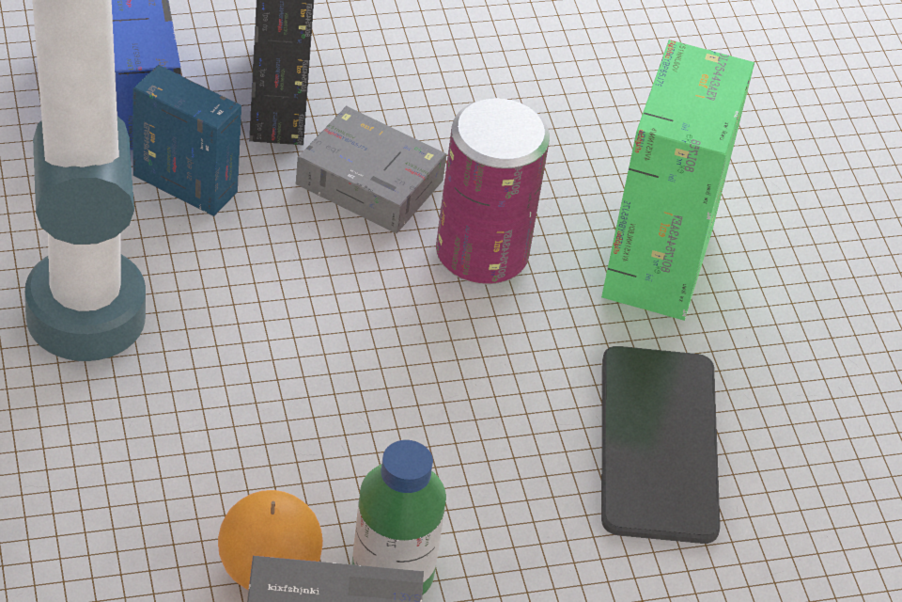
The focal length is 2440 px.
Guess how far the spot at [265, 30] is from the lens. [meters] 1.69 m
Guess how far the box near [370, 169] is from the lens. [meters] 1.72 m
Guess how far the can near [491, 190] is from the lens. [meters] 1.63 m
